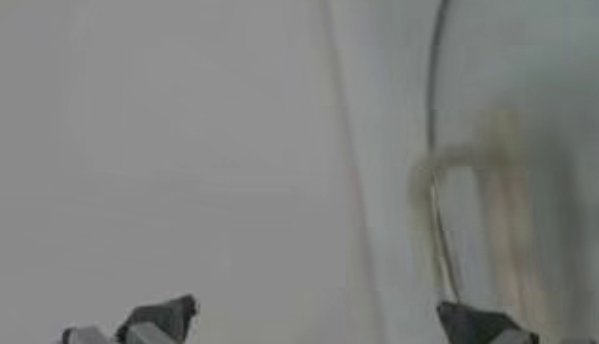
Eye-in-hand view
Could you check if point (547, 152) is closer to the camera than 0.2 m? Answer: No.
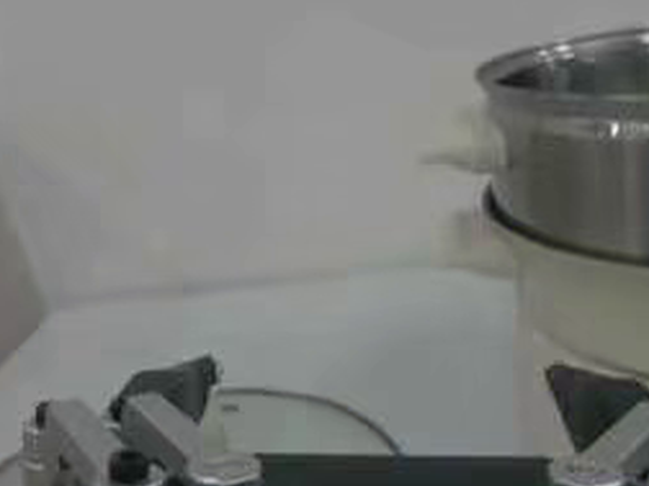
Could you check if point (39, 392) is closer to the camera than 0.34 m? Answer: No.
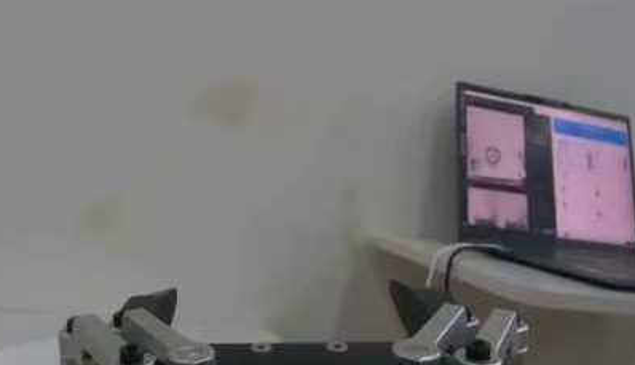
Could you check if point (219, 225) is closer to the camera than 1.7 m? Answer: Yes.
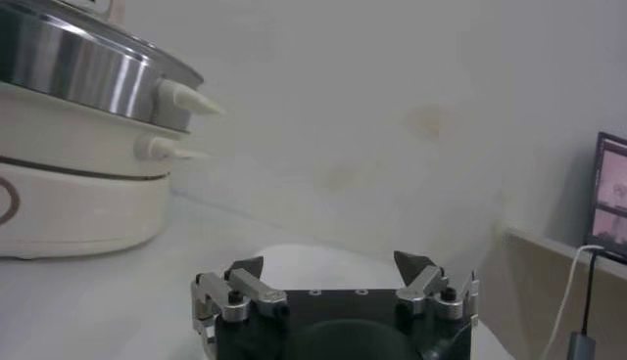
Could you check if point (183, 156) is closer to the camera than 0.21 m? Answer: No.
